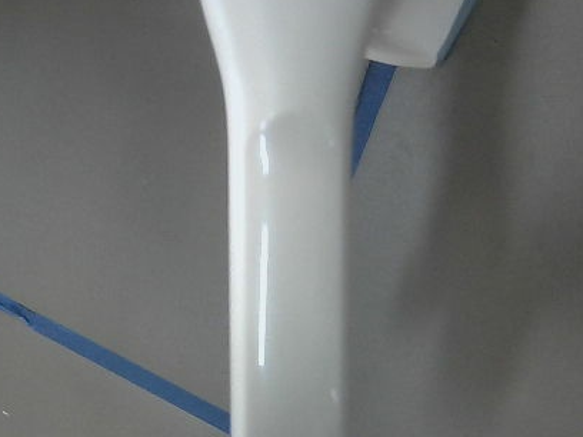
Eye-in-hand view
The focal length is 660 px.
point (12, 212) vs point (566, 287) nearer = Point (566, 287)
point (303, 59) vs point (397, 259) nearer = Point (303, 59)
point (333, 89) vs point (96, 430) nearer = Point (333, 89)
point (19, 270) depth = 31.1 centimetres
